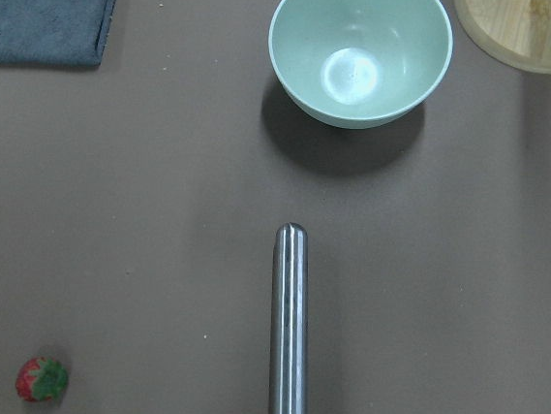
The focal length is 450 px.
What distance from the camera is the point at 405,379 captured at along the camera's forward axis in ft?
1.051

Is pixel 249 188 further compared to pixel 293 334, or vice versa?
pixel 249 188

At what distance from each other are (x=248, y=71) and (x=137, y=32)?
11.2cm

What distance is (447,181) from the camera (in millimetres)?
355

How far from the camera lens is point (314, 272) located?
34.4 cm

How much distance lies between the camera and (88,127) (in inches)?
15.34

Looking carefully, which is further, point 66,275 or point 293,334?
point 66,275

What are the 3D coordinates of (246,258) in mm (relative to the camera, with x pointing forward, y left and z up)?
(351, 23, -40)

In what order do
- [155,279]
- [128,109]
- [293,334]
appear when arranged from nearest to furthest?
[293,334], [155,279], [128,109]

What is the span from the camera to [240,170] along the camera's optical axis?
1.214 ft

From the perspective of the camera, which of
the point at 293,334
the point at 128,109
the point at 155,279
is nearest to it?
the point at 293,334

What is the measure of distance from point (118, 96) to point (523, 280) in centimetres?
36.2

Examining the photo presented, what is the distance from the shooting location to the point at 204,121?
1.257ft

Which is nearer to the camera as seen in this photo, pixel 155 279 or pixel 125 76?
pixel 155 279

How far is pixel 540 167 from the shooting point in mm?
353

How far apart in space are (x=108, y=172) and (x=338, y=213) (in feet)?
0.640

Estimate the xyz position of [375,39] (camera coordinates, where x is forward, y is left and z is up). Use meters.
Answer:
(0.377, -0.084, 0.141)

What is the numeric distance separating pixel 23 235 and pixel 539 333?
15.99 inches

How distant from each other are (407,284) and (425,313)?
24mm

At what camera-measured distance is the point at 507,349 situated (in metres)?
0.321

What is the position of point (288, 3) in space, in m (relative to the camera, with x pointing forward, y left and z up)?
(0.344, -0.010, 0.157)

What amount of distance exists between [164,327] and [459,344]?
0.218m

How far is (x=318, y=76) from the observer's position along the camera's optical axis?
0.375 meters
